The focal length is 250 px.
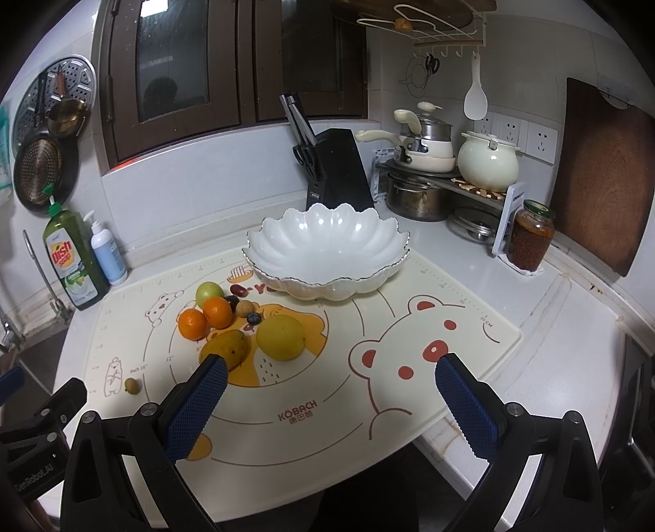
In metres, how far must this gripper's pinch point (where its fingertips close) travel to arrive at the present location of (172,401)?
0.083

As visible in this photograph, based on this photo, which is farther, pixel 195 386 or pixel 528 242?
pixel 528 242

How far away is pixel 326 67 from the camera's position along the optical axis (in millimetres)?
547

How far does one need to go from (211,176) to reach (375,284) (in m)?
0.460

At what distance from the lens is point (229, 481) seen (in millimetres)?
179

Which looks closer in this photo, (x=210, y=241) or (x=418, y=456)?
(x=418, y=456)

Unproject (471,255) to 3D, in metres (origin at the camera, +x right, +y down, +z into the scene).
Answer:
(0.313, -0.057, 0.501)

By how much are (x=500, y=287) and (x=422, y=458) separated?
0.352m

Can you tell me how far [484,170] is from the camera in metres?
0.449

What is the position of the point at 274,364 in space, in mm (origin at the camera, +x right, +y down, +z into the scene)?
(-72, 105, 302)

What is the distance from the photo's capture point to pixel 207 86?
43.2 cm

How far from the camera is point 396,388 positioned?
0.886 feet

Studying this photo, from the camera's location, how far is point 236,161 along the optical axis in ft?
1.733

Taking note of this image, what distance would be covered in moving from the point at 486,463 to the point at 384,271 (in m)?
0.277

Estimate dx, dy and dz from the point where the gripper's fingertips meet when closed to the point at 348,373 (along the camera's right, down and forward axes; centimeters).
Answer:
(2.0, 7.5, 16.2)

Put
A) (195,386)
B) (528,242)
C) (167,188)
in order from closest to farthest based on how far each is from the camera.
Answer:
(195,386), (528,242), (167,188)

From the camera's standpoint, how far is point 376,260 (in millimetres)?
461

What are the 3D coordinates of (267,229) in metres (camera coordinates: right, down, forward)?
(-0.127, -0.103, 0.482)

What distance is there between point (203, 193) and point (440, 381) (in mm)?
613

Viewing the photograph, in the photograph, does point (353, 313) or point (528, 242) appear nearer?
point (353, 313)

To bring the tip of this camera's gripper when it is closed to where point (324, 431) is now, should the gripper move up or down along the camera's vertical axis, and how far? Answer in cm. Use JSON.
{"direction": "down", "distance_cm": 12.1}

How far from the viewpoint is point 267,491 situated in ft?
0.573

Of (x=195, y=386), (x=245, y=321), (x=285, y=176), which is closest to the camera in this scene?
(x=195, y=386)

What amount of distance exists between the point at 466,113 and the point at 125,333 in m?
0.869

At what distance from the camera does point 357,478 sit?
7.68 inches

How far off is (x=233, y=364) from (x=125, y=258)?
1.530ft

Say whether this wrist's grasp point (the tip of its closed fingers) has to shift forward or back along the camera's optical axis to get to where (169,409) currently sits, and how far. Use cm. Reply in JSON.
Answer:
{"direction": "back", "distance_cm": 6.4}
